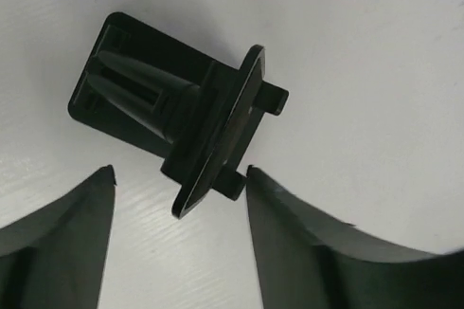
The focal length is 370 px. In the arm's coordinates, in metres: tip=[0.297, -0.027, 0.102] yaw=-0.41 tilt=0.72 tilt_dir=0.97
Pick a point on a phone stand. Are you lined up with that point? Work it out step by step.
Phone stand: pixel (163, 111)
Where the gripper would land if lowered straight down: (179, 174)
Gap right in the picture ≈ -0.004 m
Gap up in the picture ≈ 0.023 m
Picture right, in the arm's axes = (cos(yaw), sin(yaw)) = (cos(-0.41), sin(-0.41)) = (0.917, -0.399)
Picture up, in the arm's axes = (-sin(yaw), cos(yaw)) = (0.399, 0.917)
Move = gap right · picture right + gap up · picture up = -0.004 · (0.917, -0.399) + 0.023 · (0.399, 0.917) = (0.006, 0.023) m
New position = tip + move = (0.297, -0.027) + (0.006, 0.023) = (0.303, -0.004) m
Length of the move = √(0.006² + 0.023²) = 0.024 m
Lined up (within 0.02 m)? 0.024 ≥ 0.02, so no
